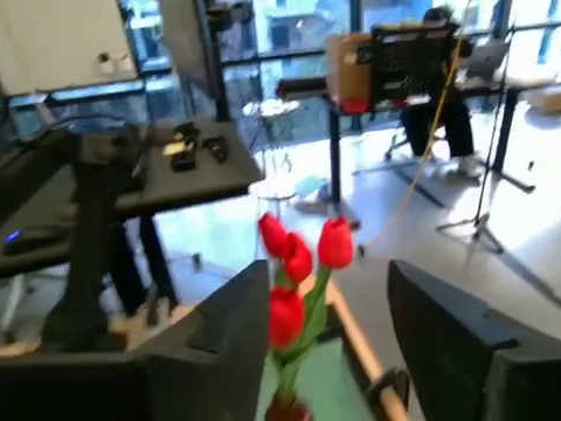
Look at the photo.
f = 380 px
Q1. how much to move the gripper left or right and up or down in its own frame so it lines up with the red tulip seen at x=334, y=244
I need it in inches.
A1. 0.7 right, 3.6 down

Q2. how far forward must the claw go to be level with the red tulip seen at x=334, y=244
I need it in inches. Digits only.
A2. 8.2

